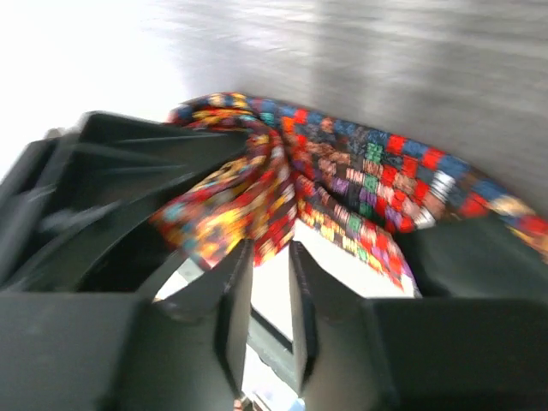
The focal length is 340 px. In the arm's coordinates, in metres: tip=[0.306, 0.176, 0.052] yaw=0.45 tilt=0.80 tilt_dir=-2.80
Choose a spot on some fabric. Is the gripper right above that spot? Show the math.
Fabric: at (351, 179)
Going straight down, the gripper lands at: (318, 207)
Error right in the image ≈ 0.012 m
Error up in the image ≈ 0.024 m
Image right, in the arm's axes = (cos(yaw), sin(yaw)) = (cos(0.45), sin(0.45)) = (0.900, 0.435)
Image up, in the arm's axes = (-sin(yaw), cos(yaw)) = (-0.435, 0.900)
Move = error right × image right + error up × image up = 0.012 × (0.900, 0.435) + 0.024 × (-0.435, 0.900) = (0.000, 0.027) m
New position = tip + move = (0.306, 0.176) + (0.000, 0.027) = (0.306, 0.203) m
Length of the move = √(0.000² + 0.027²) = 0.027 m
Lined up (within 0.02 m)? 0.027 ≥ 0.02, so no
